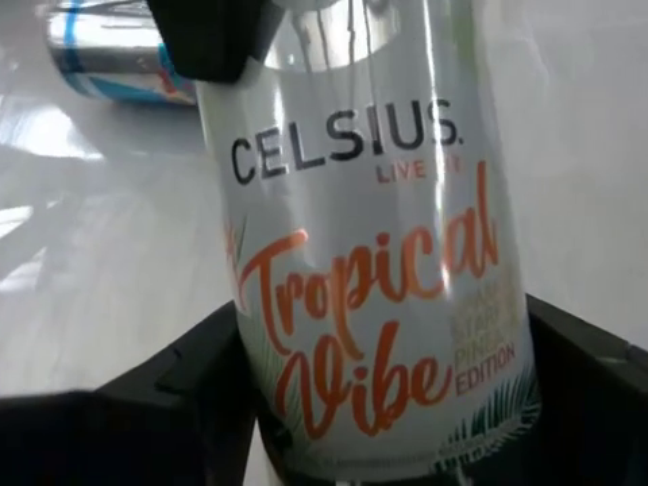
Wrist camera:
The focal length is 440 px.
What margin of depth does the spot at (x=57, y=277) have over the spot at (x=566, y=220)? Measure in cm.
3.4 cm
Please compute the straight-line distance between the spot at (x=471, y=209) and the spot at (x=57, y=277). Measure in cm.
21.2 cm
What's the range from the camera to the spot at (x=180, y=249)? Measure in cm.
20.8 cm
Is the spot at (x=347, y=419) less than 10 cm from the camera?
yes
